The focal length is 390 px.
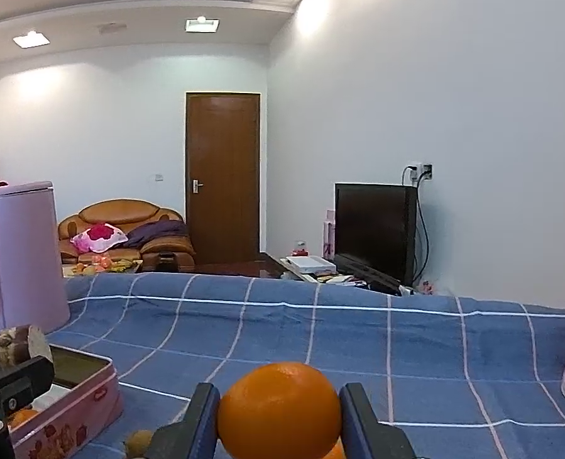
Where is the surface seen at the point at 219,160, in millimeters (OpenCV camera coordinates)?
(-717, -807, 4392)

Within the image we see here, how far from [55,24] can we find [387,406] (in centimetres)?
434.6

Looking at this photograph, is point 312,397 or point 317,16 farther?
point 317,16

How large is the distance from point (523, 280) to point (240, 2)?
347.8cm

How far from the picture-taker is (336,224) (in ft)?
7.501

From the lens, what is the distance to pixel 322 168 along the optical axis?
2.899 m

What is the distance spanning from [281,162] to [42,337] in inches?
151.23

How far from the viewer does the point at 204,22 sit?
368.8 centimetres

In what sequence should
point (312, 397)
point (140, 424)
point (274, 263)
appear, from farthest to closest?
point (274, 263) → point (140, 424) → point (312, 397)

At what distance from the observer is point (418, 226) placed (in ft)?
5.578

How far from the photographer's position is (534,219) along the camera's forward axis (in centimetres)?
109.5

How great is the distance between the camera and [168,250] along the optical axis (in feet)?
10.834

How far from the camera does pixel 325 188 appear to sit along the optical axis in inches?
111.93

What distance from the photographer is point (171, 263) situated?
10.788ft

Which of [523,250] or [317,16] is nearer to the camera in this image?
[523,250]

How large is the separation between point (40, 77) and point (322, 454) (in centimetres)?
497.5

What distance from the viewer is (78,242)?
10.512ft

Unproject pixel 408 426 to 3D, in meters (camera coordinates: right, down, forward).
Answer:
(0.105, 0.156, 0.272)

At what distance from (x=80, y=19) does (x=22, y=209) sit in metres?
3.839

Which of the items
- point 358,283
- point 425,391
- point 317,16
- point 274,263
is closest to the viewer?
point 425,391

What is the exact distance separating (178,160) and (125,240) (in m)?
1.286

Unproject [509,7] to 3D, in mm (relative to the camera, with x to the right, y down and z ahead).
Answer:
(826, -868, 1080)

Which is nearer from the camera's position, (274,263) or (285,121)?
(285,121)
